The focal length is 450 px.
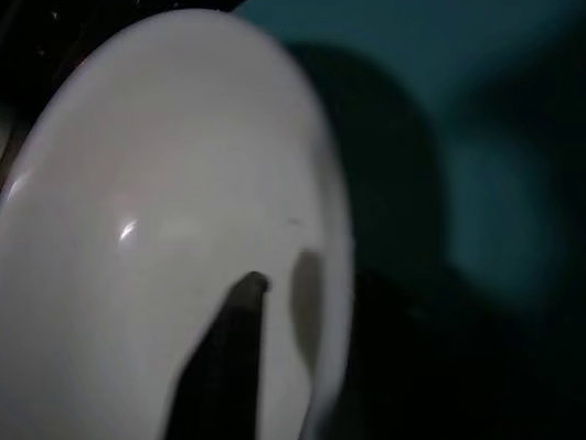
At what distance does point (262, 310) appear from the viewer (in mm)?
91

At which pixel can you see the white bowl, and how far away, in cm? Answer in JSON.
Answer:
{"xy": [140, 301], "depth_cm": 16.4}

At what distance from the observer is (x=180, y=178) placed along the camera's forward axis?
15.2 cm

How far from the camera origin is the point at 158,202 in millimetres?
159

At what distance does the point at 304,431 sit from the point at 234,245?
7.9cm

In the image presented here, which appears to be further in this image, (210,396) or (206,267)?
(206,267)

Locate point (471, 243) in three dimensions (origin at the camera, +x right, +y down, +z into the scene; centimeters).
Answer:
(4.1, 0.5, 10.4)

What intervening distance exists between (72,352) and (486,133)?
15.3 cm

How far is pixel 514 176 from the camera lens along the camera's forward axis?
0.101 m

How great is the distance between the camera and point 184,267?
15.8 cm

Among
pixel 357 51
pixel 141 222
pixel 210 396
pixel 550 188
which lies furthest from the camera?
pixel 141 222

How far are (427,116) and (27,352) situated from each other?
15.2 centimetres

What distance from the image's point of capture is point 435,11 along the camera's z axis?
0.119 meters

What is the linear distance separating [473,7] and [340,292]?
82mm

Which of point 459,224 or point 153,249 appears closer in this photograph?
point 459,224

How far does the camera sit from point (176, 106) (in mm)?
134

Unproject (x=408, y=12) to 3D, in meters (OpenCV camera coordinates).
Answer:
(0.031, -0.056, 0.125)

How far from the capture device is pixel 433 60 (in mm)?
118
